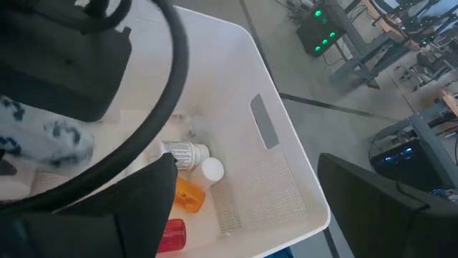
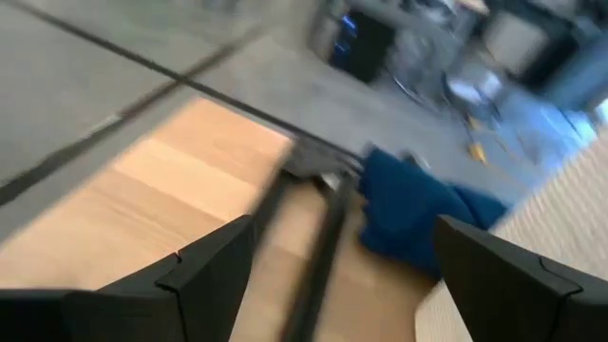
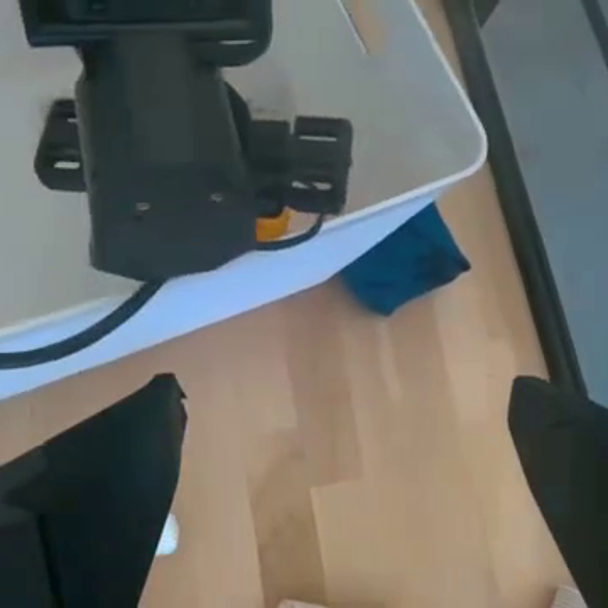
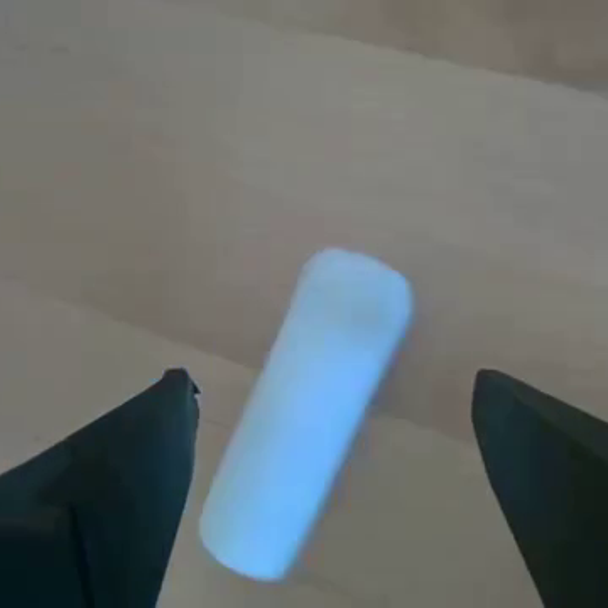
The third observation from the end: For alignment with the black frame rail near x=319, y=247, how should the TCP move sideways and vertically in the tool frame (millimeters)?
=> 1 to the left and 81 down
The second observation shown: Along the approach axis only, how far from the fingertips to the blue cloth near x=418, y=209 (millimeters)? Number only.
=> 124
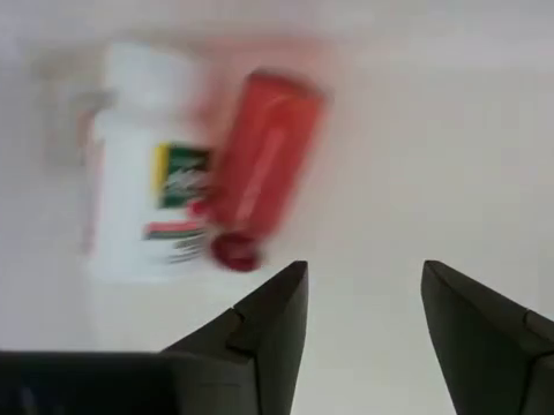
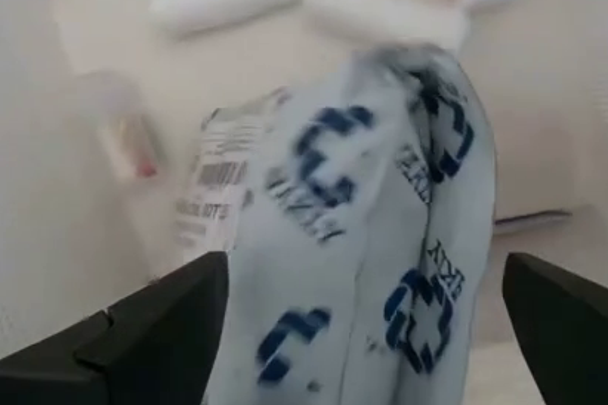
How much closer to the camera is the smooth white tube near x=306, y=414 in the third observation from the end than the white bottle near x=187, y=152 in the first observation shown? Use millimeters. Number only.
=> 259
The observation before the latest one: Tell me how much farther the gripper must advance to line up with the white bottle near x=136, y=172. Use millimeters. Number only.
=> 70
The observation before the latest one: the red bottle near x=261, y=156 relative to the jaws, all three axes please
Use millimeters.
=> 38 to the left, 19 up and 79 forward
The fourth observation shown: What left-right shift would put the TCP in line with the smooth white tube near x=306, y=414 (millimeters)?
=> 8 to the left
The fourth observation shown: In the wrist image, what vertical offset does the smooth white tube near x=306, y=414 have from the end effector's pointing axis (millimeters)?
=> 14 down
